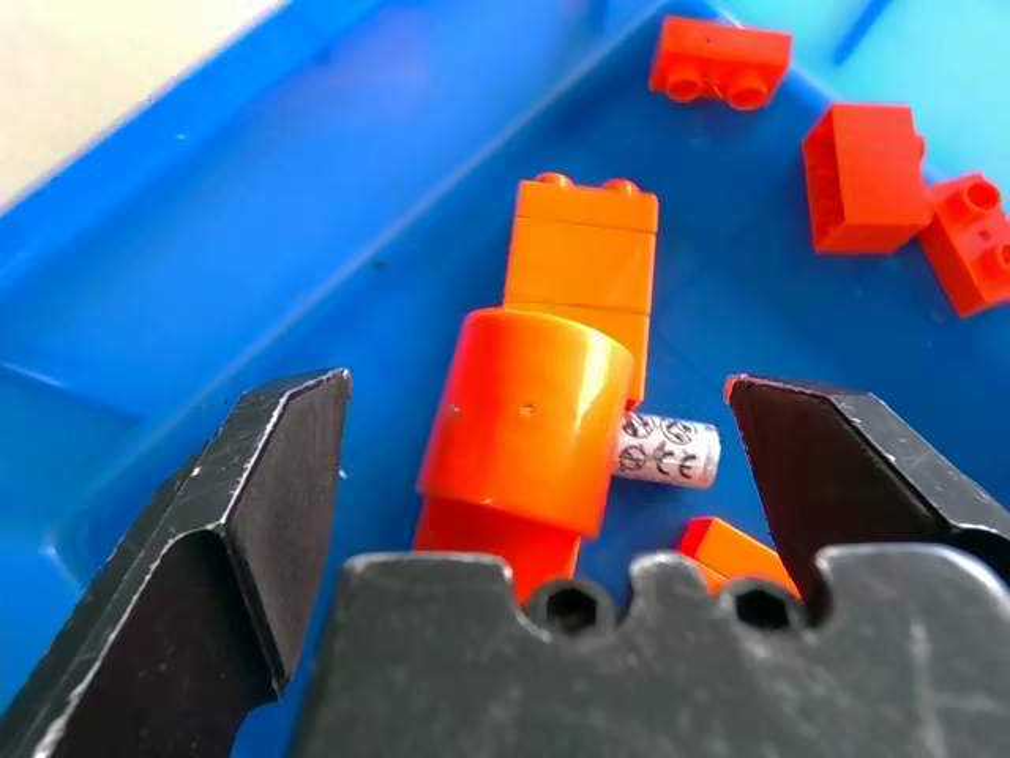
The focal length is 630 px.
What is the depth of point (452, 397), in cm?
10.3
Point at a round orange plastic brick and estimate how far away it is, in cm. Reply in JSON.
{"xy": [524, 420], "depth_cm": 9.6}
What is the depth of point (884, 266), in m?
0.149
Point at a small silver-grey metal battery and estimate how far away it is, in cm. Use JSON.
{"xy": [669, 447], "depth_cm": 12.5}
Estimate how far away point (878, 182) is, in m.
0.140
